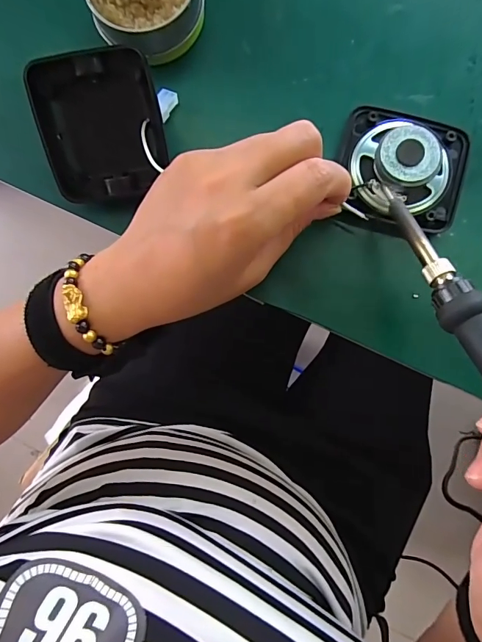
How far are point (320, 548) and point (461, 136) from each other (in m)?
0.288

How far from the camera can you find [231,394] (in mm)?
467

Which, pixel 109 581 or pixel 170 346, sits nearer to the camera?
pixel 109 581

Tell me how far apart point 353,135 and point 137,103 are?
0.126 metres

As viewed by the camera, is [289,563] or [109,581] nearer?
[109,581]

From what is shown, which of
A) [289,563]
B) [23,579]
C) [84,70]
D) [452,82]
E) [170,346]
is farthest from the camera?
[170,346]

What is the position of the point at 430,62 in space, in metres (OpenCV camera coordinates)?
(0.114, -0.156, 0.248)

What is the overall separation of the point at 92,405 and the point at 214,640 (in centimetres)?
33.8

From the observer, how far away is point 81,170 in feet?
0.790

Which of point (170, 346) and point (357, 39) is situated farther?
point (170, 346)

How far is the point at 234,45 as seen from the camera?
0.254m

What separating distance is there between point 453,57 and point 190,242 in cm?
20.1

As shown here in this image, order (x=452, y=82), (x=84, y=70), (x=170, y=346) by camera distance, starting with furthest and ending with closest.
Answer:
(x=170, y=346), (x=452, y=82), (x=84, y=70)

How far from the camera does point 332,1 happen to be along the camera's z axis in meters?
0.250

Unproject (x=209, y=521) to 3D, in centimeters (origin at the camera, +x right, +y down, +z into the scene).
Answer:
(-2.2, 13.6, 28.0)

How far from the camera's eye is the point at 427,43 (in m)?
0.249

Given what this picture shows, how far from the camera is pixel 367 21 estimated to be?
25.0 centimetres

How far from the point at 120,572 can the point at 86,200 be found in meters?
0.198

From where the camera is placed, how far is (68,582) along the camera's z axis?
0.168 meters

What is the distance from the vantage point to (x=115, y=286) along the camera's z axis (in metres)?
0.221

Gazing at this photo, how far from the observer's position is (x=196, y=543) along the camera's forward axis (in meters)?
0.205

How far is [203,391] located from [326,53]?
325mm

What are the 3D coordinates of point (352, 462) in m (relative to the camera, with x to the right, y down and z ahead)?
(0.127, 0.161, 0.470)
